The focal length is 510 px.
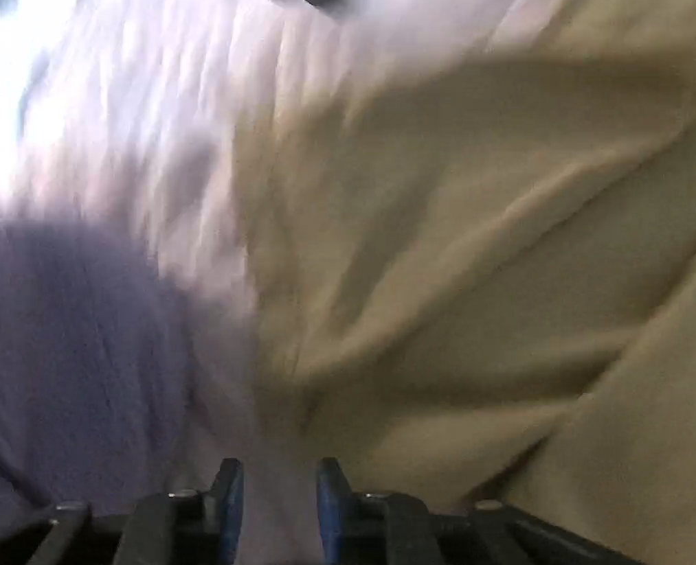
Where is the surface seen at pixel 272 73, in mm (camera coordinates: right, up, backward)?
(-43, 130, -294)

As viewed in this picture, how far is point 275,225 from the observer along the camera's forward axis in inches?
9.79

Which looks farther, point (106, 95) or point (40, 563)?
point (106, 95)

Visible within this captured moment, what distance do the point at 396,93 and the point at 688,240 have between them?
0.15 m

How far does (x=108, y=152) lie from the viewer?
0.33m

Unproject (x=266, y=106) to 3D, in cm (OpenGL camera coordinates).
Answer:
(-4.5, 10.4, -28.4)

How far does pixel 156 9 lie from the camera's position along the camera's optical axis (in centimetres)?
37.4

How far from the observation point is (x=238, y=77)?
1.000ft

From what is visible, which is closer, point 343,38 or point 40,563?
point 40,563

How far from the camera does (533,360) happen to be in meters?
0.20

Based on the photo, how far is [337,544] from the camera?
0.09m

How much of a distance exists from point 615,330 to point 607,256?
0.101 ft

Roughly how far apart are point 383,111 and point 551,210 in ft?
0.31

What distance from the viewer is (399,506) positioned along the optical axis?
88 millimetres

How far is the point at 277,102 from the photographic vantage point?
279mm

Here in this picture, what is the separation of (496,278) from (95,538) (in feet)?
0.58

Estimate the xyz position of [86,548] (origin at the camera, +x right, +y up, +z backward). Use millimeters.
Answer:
(-44, -44, -69)

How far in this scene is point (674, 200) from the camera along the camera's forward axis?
0.629 ft

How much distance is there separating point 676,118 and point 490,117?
0.09 metres
